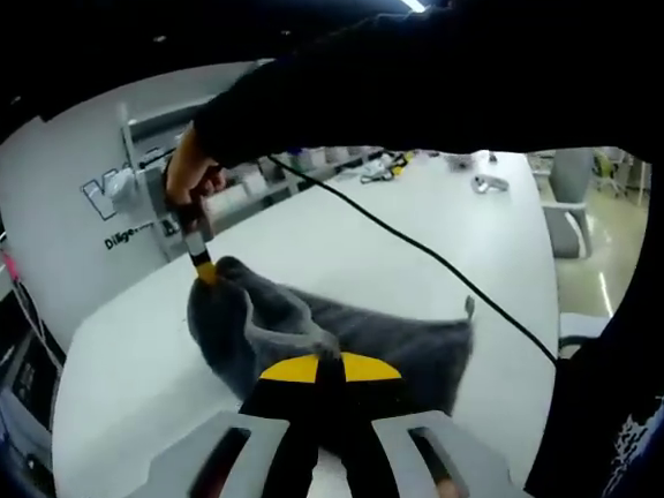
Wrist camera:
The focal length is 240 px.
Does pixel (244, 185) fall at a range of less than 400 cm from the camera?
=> yes
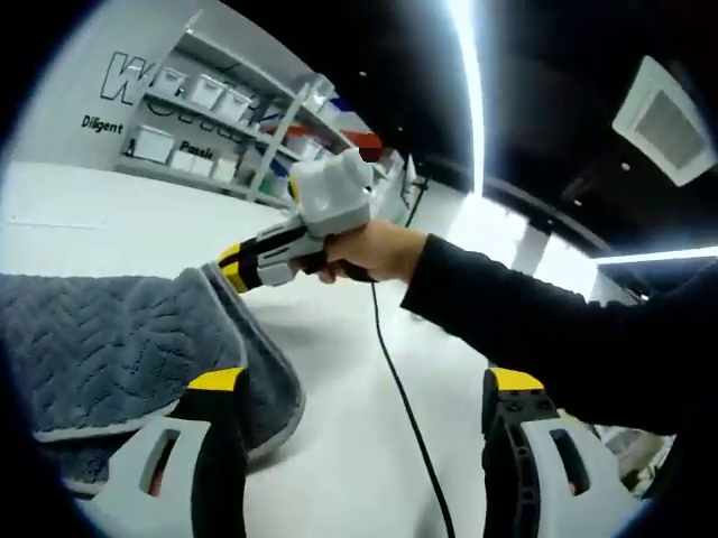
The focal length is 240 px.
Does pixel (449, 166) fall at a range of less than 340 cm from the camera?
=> no
